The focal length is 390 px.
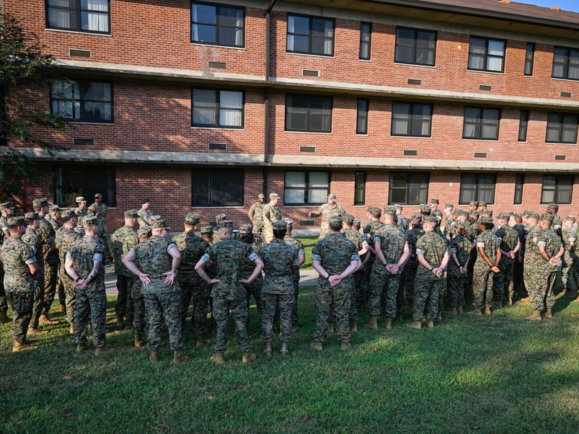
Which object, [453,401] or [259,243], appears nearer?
[453,401]

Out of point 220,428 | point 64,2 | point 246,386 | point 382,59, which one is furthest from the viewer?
point 382,59

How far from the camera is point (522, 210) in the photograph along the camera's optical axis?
69.4 ft

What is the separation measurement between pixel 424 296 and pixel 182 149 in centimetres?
1132

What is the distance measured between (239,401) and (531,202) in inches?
837

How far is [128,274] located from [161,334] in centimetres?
147

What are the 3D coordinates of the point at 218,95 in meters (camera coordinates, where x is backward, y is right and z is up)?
(-16.16, -2.93, 4.96)

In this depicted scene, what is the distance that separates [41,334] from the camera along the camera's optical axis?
23.5 ft

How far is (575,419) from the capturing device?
4871 millimetres

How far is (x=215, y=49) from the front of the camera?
15.7m

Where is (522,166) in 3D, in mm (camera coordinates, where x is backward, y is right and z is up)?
(-20453, 11894, 2583)

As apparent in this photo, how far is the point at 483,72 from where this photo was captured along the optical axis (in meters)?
19.4

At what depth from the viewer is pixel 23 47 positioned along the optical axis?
12.3m

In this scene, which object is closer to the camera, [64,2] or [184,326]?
[184,326]

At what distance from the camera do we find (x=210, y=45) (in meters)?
15.7

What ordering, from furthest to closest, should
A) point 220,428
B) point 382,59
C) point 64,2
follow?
1. point 382,59
2. point 64,2
3. point 220,428

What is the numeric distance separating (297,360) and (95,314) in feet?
11.2

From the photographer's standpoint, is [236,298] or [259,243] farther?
[259,243]

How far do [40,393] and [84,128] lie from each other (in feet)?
38.6

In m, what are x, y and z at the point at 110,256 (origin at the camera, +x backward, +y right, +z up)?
(-11.47, -5.28, -1.16)

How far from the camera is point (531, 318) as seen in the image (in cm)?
854

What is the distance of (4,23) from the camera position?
12.5 m

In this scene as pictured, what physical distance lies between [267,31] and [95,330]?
543 inches
